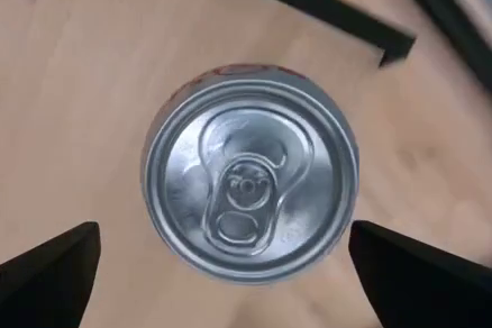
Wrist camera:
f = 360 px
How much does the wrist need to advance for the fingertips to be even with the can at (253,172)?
1.4cm.

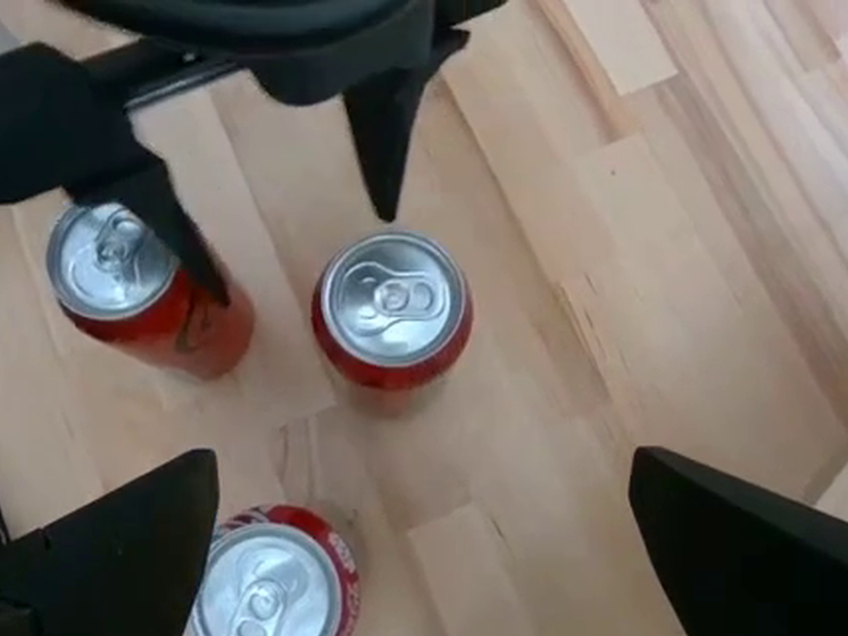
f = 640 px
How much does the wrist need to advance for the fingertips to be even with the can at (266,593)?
8.4cm.

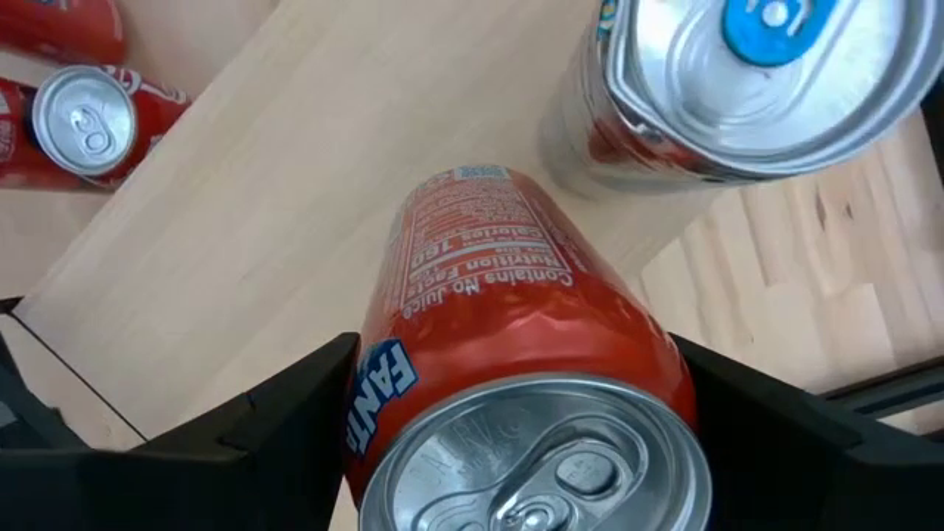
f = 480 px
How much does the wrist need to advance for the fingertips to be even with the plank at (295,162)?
12.3cm.

